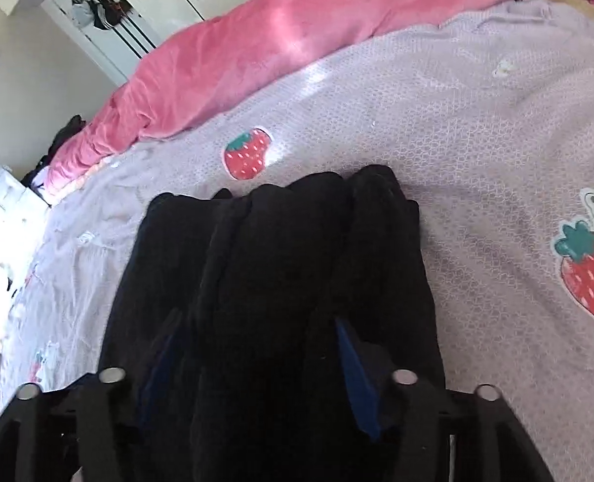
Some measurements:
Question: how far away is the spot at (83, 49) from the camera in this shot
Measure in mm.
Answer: Around 2194 mm.

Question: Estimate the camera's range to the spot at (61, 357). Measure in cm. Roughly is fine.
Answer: It's 27 cm away.

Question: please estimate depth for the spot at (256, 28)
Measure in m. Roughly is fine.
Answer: About 0.30 m.

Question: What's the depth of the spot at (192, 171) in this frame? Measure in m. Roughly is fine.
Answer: About 0.33 m from the camera.

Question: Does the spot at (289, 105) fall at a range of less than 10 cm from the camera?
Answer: no

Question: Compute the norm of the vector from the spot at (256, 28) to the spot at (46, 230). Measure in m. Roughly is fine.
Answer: About 0.71 m, straight-line.

